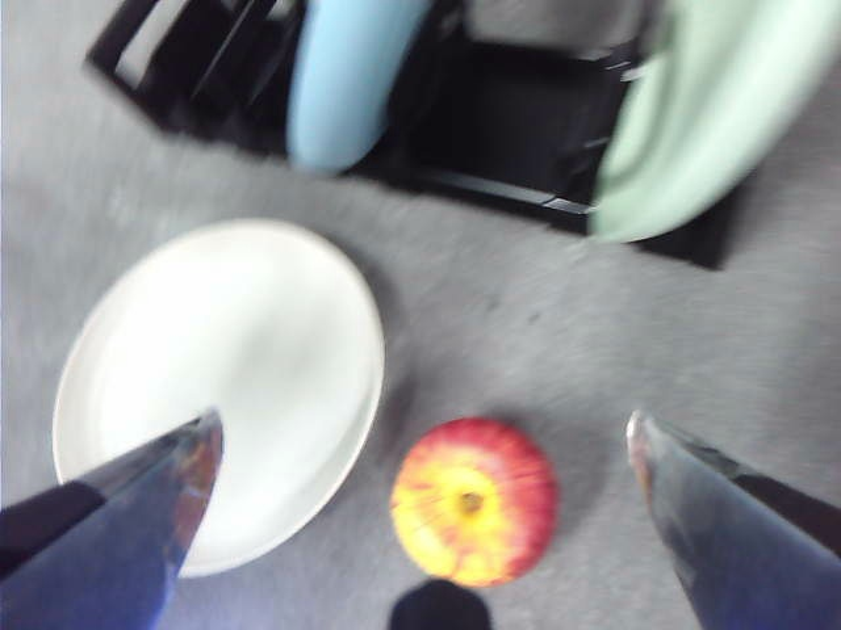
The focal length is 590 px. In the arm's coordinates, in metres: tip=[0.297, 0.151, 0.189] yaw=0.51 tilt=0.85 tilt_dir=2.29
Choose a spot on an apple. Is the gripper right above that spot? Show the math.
Apple: at (475, 502)
Spot straight below the gripper: (492, 504)
Gap right in the image ~ -0.007 m
Gap up in the image ~ 0.002 m
Image right, in the arm's axes = (cos(yaw), sin(yaw)) = (cos(0.51), sin(0.51)) = (0.873, 0.488)
Image up, in the arm's axes = (-sin(yaw), cos(yaw)) = (-0.488, 0.873)
Move = gap right * image right + gap up * image up = -0.007 * (0.873, 0.488) + 0.002 * (-0.488, 0.873) = (-0.007, -0.002) m
New position = tip + move = (0.297, 0.151) + (-0.007, -0.002) = (0.290, 0.149) m
Length of the move = sqrt((-0.007)**2 + (-0.002)**2) = 0.007 m
Lined up (within 0.02 m)? 0.007 < 0.02, so yes
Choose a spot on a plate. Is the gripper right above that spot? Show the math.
Plate: at (222, 379)
Spot straight below the gripper: (492, 504)
Gap right in the image ~ -0.164 m
Gap up in the image ~ 0.082 m
Image right, in the arm's axes = (cos(yaw), sin(yaw)) = (cos(0.51), sin(0.51)) = (0.873, 0.488)
Image up, in the arm's axes = (-sin(yaw), cos(yaw)) = (-0.488, 0.873)
Move = gap right * image right + gap up * image up = -0.164 * (0.873, 0.488) + 0.082 * (-0.488, 0.873) = (-0.183, -0.008) m
New position = tip + move = (0.297, 0.151) + (-0.183, -0.008) = (0.114, 0.143) m
Length of the move = sqrt((-0.183)**2 + (-0.008)**2) = 0.183 m
Lined up (within 0.02 m)? 0.183 >= 0.02, so no
